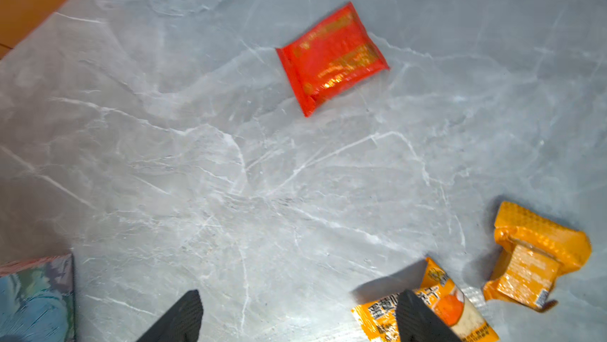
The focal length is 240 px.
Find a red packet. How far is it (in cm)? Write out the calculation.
Pixel: (332, 58)
Opposite edges: (310, 29), (346, 89)
Span in the image = sqrt((346 - 310)^2 + (89 - 29)^2) = 70 px
Real span: about 7.4 cm
Distance from the camera = focal length * real span / span in the image = 240 * 7.4 / 70 = 25.4 cm
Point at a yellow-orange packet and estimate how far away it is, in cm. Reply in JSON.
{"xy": [456, 314], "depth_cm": 20.4}
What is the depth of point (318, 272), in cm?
25.9
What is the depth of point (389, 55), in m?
0.254
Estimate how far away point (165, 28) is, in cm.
33.7
